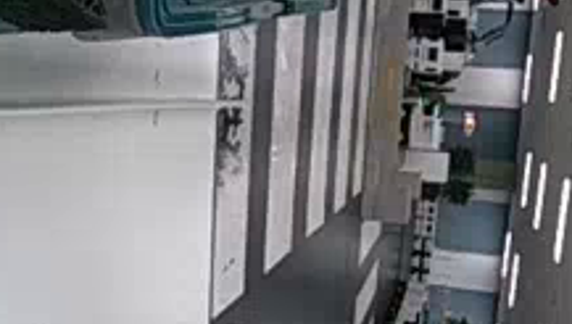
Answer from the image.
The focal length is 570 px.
The estimated distance from the point at (170, 19) to the crate at (230, 14) is 0.2 feet.
The camera is separated from the point at (235, 61) by 8.8 feet.
From the viewpoint, the point at (235, 133) is farther than the crate at (230, 14) by approximately 8.1 feet.
